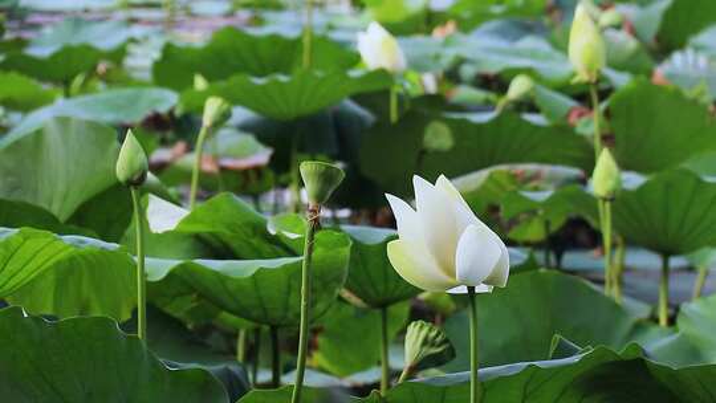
the white lotus flower @ (444, 241) actual length: 0.6 feet
sensor-to-white lotus flower @ (444, 241) distance: 8.2 feet
